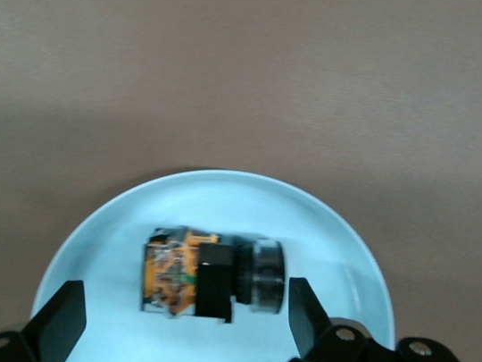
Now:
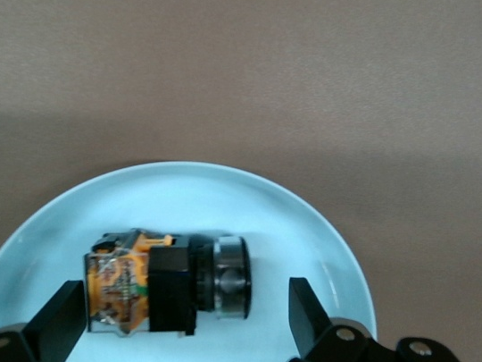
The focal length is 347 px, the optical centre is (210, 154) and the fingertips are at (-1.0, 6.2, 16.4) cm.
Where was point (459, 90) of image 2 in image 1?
out of view
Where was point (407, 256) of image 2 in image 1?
[427, 274]
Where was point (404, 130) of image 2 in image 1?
[432, 158]
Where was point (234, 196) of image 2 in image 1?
[273, 204]
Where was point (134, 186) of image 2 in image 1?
[186, 189]
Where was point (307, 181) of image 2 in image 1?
[339, 197]
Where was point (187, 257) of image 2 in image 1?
[230, 255]
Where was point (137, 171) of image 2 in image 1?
[190, 176]
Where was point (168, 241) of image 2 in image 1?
[213, 239]
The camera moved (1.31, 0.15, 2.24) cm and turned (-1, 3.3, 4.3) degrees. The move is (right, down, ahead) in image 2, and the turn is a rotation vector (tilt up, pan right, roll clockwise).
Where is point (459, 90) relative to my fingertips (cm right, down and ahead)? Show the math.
Same point in image 1: out of view, so can't triangulate
Estimated depth ≈ 17.4 cm
Right of the camera = (x - centre x) × depth / focal length = (459 - 210) × 17.4 / 347 = 12.5 cm
Down from the camera = (y - centre y) × depth / focal length = (90 - 154) × 17.4 / 347 = -3.2 cm
Offset = (right, down, depth) - fingertips = (12.5, -3.2, 17.4) - (-1.0, 6.2, 16.4) = (13.5, -9.4, 1.0) cm
Would the fingertips close on that exact spot? no
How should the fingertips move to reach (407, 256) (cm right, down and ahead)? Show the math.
Same point in image 1: (427, 274)
Lens distortion: small
Without the rotation = (427, 274) rotated by (1, -3.3, -4.3) degrees = (407, 248)
Parallax in y = 248 - 256 = -8 px, too small to triangulate
Estimated depth ≈ 18.2 cm
Right of the camera = (x - centre x) × depth / focal length = (407 - 210) × 18.2 / 347 = 10.3 cm
Down from the camera = (y - centre y) × depth / focal length = (256 - 154) × 18.2 / 347 = 5.3 cm
Offset = (right, down, depth) - fingertips = (10.3, 5.3, 18.2) - (-1.0, 6.2, 16.4) = (11.3, -0.9, 1.8) cm
Would the fingertips close on that exact spot? no
